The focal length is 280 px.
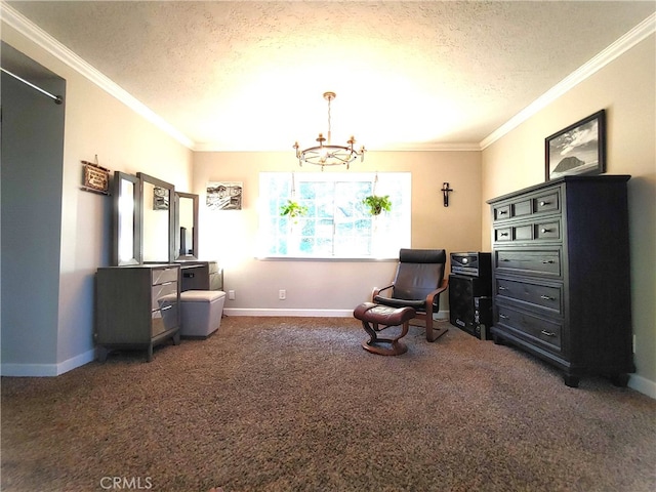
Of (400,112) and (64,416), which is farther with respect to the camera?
(400,112)

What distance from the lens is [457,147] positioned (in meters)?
3.97

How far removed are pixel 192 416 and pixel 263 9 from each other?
2.42 meters

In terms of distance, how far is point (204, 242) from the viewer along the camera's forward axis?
4.03m

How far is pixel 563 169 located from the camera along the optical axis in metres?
2.52

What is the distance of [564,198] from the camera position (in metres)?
1.96

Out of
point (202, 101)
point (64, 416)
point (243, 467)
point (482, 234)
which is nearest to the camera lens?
point (243, 467)

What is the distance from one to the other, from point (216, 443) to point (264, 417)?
0.92 feet

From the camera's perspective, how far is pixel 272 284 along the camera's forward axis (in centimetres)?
401

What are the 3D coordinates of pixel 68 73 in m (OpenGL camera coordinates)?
(-1.98, 1.32, -2.14)

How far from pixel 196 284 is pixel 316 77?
2.68 meters

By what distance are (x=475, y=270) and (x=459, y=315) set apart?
598 mm

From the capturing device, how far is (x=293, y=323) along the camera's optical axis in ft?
11.8

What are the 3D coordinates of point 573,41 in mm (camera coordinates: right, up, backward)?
(1715, 1429, -1965)

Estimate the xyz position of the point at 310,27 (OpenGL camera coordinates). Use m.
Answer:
(-0.12, 1.42, -1.82)

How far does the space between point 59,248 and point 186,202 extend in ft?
5.65

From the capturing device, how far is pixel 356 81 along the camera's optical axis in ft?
7.93

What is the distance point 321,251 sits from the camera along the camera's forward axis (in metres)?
4.11

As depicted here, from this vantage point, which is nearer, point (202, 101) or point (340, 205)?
point (202, 101)

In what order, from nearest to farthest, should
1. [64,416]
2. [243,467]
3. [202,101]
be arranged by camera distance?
[243,467]
[64,416]
[202,101]

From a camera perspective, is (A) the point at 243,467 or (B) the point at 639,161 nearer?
(A) the point at 243,467

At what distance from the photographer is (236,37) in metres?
1.92

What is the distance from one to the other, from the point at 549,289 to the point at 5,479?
10.4ft
